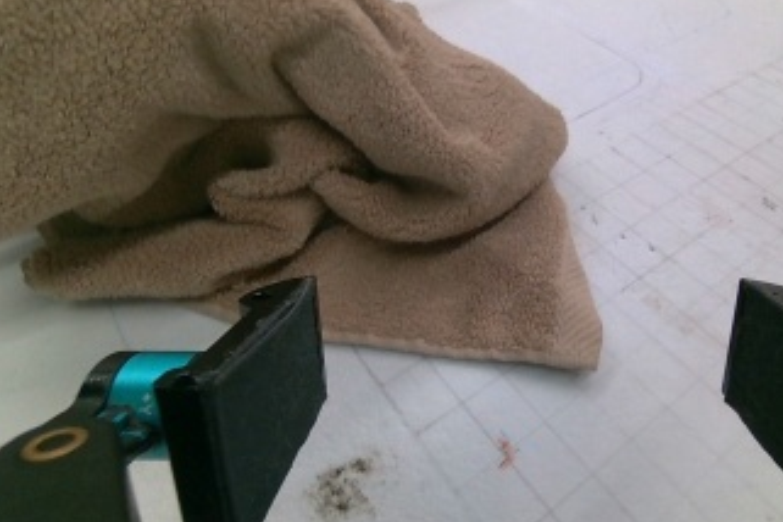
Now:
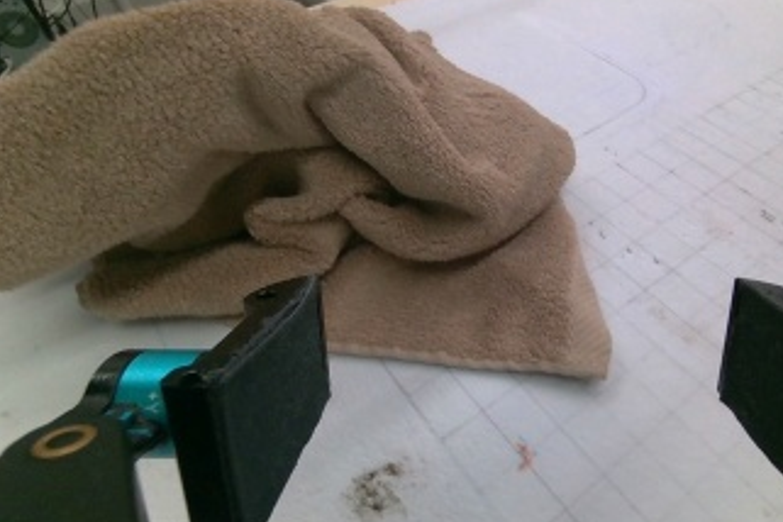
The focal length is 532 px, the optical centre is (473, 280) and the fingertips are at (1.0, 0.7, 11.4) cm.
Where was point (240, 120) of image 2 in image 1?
[197, 78]
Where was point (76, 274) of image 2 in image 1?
[18, 248]
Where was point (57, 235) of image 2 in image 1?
out of view
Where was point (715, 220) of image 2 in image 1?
[715, 207]
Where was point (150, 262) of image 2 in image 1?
[104, 238]
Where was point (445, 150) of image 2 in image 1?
[425, 119]
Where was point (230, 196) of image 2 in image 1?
[193, 167]
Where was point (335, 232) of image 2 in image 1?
[306, 209]
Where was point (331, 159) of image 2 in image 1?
[302, 129]
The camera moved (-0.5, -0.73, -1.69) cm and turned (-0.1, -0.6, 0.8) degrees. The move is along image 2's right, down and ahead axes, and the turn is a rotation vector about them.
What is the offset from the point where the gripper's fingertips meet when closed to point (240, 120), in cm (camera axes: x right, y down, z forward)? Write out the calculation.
Match in image 1: (197, 78)
Lens distortion: small
Without the rotation = (197, 78) rotated by (0.1, 0.6, -0.8) degrees = (201, 82)
Parallax in x = 201 − 240 = -39 px
Pixels from centre = 201 − 473 = -272 px
Depth = (focal length × move right − pixels from centre × move ahead) ÷ parallax = (532 × (-0.5) − (-272) × (-1.69)) ÷ (-39) = (-266 − 459.68) ÷ (-39) = -725.68 ÷ (-39) = 18.6 cm
Right of the camera = (x − centre x) × depth ÷ focal length = (240 − 473) × 18.6 ÷ 532 = -8.1 cm
Down from the camera = (y − centre y) × depth ÷ focal length = (120 − 280) × 18.6 ÷ 532 = -5.6 cm
From the fingertips = (right, down, depth) − fingertips = (-8.1, -5.6, 18.6) − (1.0, 0.7, 11.4) = (-9.1, -6.3, 7.2) cm
If I closed now, would that point be between the fingertips? no
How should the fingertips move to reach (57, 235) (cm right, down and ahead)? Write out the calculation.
Match in image 1: out of view, so can't triangulate
Depth ≈ 18.1 cm
Right of the camera ≈ -14.4 cm
Down from the camera ≈ -1.6 cm
From the fingertips = (right, down, depth) − fingertips = (-14.4, -1.6, 18.1) − (1.0, 0.7, 11.4) = (-15.4, -2.3, 6.7) cm
If I closed now, would that point be between the fingertips? no
